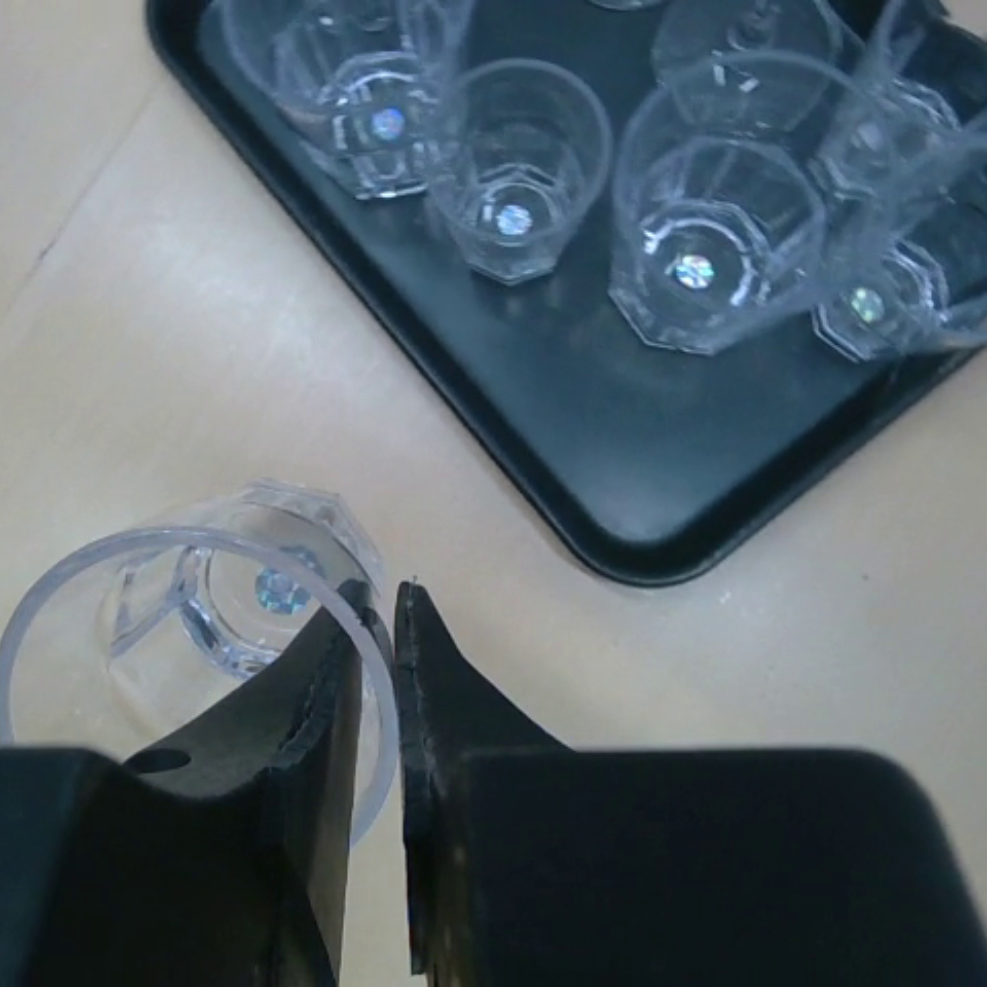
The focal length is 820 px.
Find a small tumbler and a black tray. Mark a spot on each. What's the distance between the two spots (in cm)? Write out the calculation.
Small tumbler: pixel (521, 132), depth ~ 34.1 cm
Black tray: pixel (654, 457), depth ~ 32.8 cm
Gap across the image ~ 14.7 cm
Depth gap = 34.1 - 32.8 = 1.3 cm
Straight-line distance = sqrt(gap across the image**2 + depth gap**2) = sqrt(14.7**2 + 1.3**2) = 14.8 cm
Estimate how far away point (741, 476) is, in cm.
32.3
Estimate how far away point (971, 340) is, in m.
0.290
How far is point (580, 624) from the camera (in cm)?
32.9
